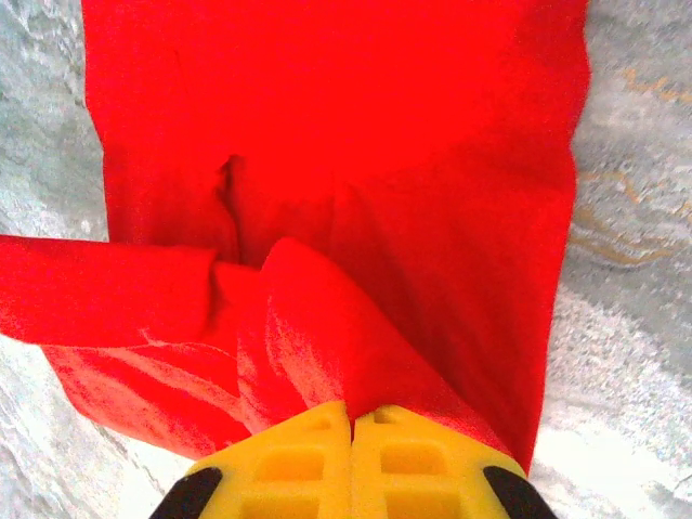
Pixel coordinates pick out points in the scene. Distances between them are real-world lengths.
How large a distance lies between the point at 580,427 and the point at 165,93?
9.67 inches

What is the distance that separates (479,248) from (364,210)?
0.164ft

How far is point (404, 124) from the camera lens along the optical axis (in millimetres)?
164

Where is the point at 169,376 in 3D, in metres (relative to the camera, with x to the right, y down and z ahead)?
(-0.083, 0.055, 0.199)

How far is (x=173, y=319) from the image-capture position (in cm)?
16.8

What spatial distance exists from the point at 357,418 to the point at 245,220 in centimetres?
15.3

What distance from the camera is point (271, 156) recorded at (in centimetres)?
19.9

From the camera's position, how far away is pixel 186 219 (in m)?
0.229

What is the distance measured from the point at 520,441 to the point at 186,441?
160 mm

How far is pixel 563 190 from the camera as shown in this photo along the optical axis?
0.466 feet

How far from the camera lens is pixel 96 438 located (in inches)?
13.37

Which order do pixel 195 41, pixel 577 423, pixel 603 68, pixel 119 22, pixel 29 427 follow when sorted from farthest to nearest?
pixel 29 427 > pixel 119 22 > pixel 195 41 > pixel 577 423 > pixel 603 68

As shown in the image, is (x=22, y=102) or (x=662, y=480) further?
(x=22, y=102)

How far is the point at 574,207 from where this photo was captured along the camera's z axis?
14.7cm

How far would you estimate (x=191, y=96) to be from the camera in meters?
0.211

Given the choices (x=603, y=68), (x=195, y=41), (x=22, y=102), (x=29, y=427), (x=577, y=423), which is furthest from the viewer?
(x=29, y=427)

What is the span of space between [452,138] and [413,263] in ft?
0.167

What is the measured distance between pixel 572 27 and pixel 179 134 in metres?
0.184

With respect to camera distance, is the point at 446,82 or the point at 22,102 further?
the point at 22,102

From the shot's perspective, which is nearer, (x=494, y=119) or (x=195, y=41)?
(x=494, y=119)

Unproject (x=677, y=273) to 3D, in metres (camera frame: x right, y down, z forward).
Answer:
(0.107, 0.005, 0.135)

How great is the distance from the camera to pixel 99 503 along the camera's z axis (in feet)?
1.174

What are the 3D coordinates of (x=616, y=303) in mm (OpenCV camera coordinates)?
(94, 15, 145)
